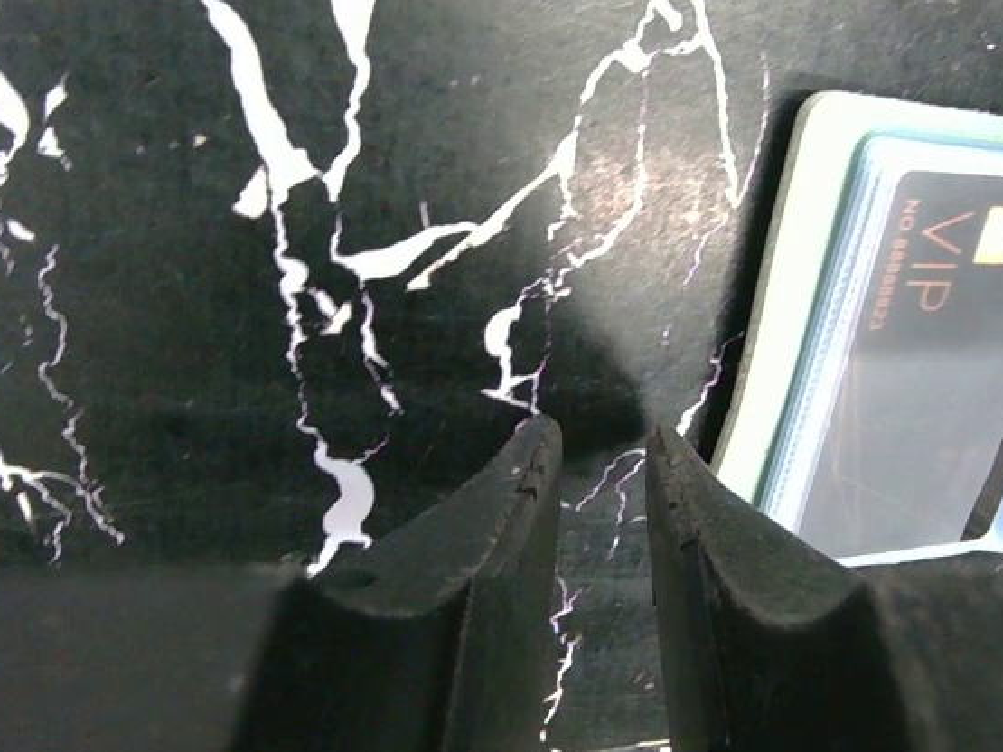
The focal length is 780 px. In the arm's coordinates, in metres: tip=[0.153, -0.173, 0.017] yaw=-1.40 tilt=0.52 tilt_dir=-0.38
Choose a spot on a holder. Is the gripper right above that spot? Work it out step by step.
Holder: pixel (801, 259)
Spot straight below the gripper: (594, 423)
Offset right in the picture: about 0.036 m
Offset up in the picture: about 0.032 m
Picture right, in the arm's axes = (cos(yaw), sin(yaw)) = (cos(-1.40), sin(-1.40)) = (0.170, -0.985)
Picture up, in the arm's axes = (-sin(yaw), cos(yaw)) = (0.985, 0.170)
Move = offset right * picture right + offset up * picture up = 0.036 * (0.170, -0.985) + 0.032 * (0.985, 0.170) = (0.038, -0.030) m
Target = tip + move = (0.153, -0.173) + (0.038, -0.030) = (0.191, -0.203) m
Length of the move = sqrt(0.038^2 + (-0.030)^2) = 0.048 m
Lined up (within 0.02 m)? 0.048 >= 0.02, so no
